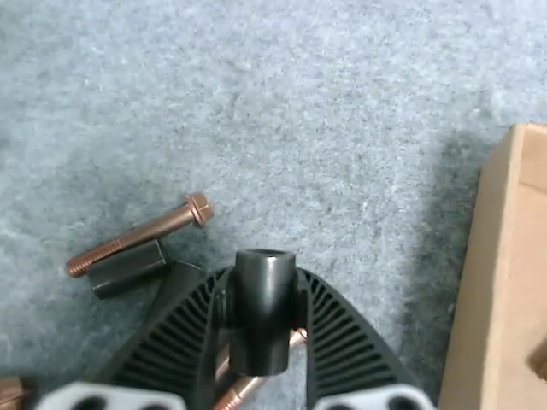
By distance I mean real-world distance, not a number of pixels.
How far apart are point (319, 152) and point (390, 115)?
0.183 feet

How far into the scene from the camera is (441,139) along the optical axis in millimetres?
238

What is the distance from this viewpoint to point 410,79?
0.26 metres

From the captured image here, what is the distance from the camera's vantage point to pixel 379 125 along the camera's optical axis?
0.790 feet

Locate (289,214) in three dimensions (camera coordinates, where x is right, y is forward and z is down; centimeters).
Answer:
(0.3, 20.6, 0.5)

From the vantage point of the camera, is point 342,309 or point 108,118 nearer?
point 342,309

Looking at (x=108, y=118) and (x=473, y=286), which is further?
(x=108, y=118)

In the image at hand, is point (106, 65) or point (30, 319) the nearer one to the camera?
point (30, 319)

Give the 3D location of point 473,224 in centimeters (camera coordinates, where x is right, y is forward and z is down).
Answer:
(10.0, 20.4, 1.0)

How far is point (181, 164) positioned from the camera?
0.22m

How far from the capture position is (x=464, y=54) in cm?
27.8

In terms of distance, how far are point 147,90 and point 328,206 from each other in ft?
0.45

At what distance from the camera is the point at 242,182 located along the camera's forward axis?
21.5cm

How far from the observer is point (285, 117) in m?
0.24

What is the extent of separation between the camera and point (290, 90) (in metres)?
0.25

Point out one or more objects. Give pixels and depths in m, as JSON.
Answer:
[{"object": "black sleeve", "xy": [261, 329], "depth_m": 0.116}]

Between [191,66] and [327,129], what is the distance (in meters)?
0.10

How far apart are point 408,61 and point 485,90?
0.06 m
